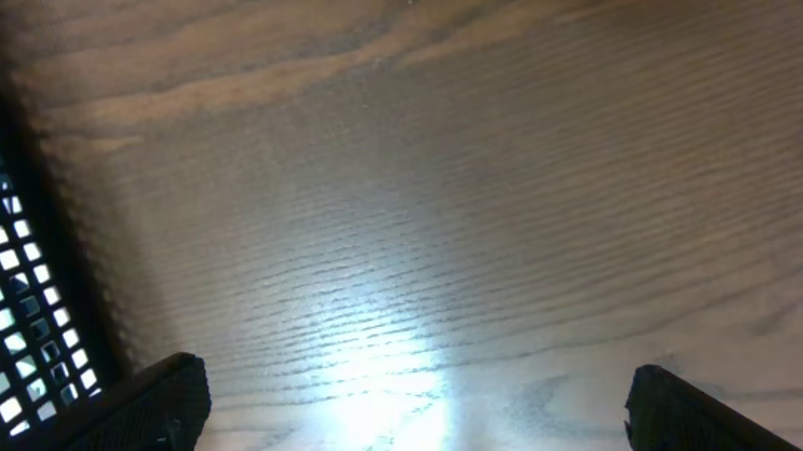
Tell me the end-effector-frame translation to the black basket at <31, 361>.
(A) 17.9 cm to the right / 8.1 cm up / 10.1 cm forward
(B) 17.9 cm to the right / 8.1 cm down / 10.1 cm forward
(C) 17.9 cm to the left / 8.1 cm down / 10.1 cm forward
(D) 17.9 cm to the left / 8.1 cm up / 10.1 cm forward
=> (C) 17.9 cm to the left / 8.1 cm down / 10.1 cm forward
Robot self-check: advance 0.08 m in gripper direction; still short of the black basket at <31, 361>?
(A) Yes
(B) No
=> (A) Yes
